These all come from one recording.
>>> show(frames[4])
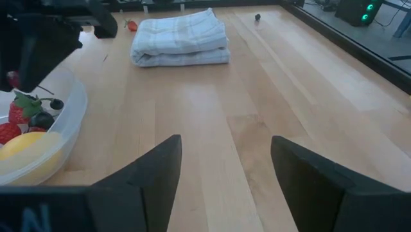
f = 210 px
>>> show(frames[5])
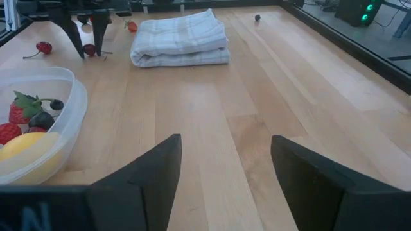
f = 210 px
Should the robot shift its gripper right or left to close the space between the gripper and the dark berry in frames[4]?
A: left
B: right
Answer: A
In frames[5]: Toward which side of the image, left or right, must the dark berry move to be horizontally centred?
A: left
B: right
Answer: B
